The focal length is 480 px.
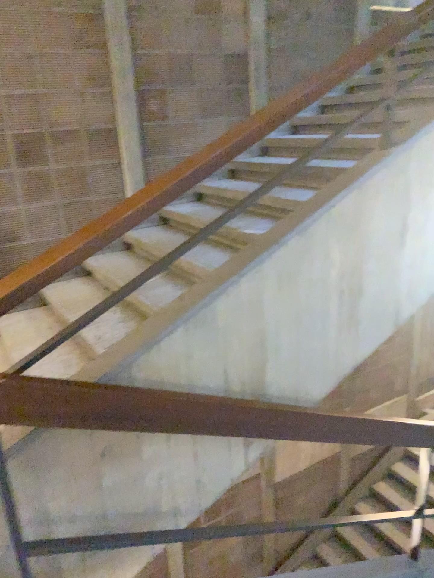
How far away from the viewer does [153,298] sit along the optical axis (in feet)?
8.41

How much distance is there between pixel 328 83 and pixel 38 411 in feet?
4.45

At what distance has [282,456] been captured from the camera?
2035 millimetres

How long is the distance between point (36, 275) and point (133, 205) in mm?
345

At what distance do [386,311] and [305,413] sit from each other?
2.09 ft

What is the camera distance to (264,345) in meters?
1.81

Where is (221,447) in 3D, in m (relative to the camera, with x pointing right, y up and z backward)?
(0.02, -0.63, -1.84)

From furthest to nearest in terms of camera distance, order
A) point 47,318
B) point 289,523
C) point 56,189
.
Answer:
point 56,189
point 47,318
point 289,523

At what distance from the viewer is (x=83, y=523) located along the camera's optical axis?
1.59 meters

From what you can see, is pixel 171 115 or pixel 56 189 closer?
pixel 56 189

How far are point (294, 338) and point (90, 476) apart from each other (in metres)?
0.89

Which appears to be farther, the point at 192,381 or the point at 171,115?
the point at 171,115

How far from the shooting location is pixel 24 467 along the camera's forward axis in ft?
4.70

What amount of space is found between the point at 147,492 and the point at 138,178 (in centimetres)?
267

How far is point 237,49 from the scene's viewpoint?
3.93m

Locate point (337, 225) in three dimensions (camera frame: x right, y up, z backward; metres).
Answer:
(0.46, 0.22, -1.82)

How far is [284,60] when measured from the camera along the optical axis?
167 inches

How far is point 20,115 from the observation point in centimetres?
326

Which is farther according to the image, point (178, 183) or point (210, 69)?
point (210, 69)

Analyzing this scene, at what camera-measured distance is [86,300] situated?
2.97 m

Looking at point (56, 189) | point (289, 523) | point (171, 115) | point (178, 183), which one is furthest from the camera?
point (171, 115)

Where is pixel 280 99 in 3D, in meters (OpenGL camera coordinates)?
(0.21, 0.61, -1.58)

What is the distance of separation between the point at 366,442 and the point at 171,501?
0.80 meters
